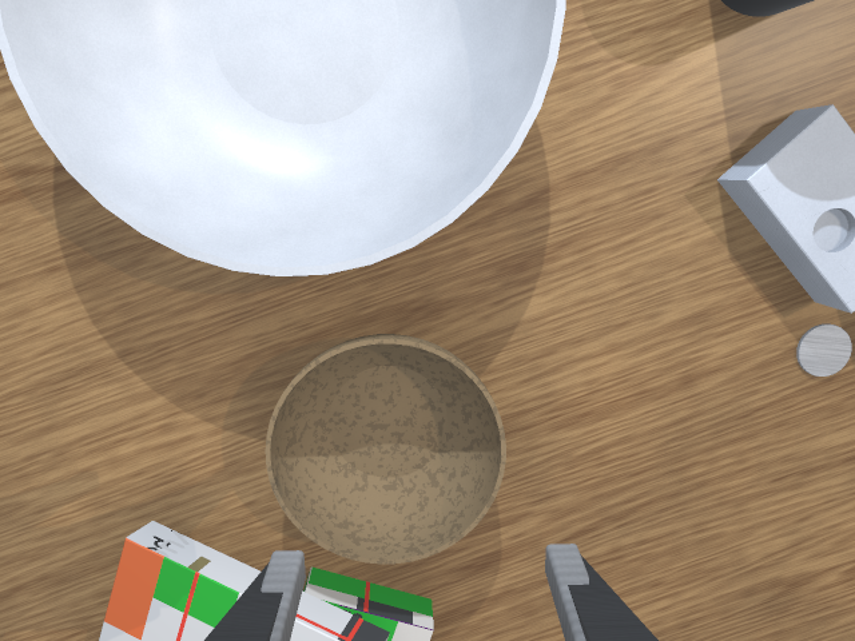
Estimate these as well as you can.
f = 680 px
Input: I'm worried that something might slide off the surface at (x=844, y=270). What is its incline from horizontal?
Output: Roughly 0 degrees
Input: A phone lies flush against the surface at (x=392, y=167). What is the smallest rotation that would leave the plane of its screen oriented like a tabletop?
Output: Roughly 43 degrees
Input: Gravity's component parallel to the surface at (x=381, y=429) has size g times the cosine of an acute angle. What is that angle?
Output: Roughly 90 degrees
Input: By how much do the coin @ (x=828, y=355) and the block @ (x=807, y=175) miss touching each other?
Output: Roughly 1.0 centimetres
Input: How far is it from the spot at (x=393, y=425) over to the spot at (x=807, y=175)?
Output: Roughly 18.7 centimetres
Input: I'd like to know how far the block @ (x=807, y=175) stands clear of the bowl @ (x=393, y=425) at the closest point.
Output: Roughly 12.3 centimetres
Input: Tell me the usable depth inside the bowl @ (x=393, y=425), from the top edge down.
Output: Roughly 3.5 centimetres
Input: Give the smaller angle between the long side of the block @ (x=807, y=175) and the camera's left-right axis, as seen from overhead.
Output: Roughly 47 degrees
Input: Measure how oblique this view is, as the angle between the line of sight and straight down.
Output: Roughly 12 degrees
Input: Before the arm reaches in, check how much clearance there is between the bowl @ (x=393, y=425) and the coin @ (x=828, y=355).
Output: Roughly 13.6 centimetres
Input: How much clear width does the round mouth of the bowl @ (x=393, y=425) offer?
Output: Roughly 8.6 centimetres
